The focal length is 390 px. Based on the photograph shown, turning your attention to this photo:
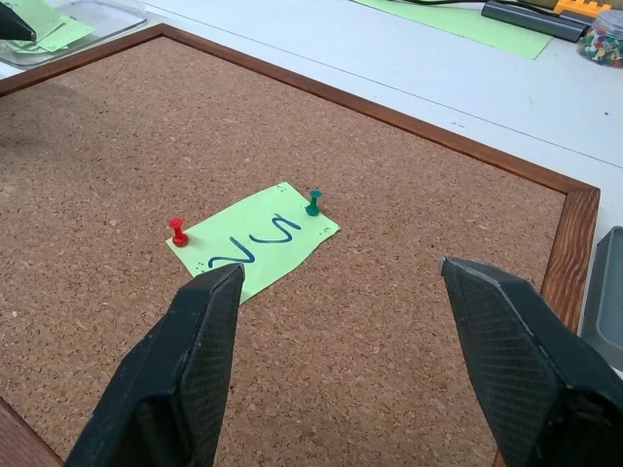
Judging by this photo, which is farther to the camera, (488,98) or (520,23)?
(520,23)

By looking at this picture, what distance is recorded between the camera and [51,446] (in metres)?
0.13

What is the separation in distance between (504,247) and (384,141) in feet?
0.35

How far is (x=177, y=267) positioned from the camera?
0.18 m

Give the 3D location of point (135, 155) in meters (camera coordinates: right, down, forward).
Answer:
(-0.106, -0.049, 0.233)

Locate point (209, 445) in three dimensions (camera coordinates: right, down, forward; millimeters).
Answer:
(-19, 40, 73)

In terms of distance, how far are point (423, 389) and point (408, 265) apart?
2.46 inches

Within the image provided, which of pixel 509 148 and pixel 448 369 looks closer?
pixel 448 369

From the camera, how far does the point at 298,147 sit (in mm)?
252

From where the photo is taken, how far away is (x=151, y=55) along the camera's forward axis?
32.4 centimetres

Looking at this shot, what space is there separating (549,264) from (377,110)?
16.0cm

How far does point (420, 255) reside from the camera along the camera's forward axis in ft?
0.65

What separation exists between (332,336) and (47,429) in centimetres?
10.8

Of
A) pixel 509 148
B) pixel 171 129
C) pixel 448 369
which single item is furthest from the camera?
pixel 509 148

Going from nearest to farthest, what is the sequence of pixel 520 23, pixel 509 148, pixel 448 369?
pixel 448 369, pixel 509 148, pixel 520 23

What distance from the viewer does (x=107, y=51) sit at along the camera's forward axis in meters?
0.32

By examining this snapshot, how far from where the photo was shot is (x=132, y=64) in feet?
1.02

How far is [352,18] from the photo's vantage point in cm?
44.9

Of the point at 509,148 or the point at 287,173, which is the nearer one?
the point at 287,173

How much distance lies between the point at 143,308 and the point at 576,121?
0.37m

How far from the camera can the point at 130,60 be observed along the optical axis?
0.32m

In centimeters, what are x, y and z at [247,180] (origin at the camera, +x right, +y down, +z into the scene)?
(-3.6, -3.2, 22.6)

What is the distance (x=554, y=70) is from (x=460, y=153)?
9.36 inches
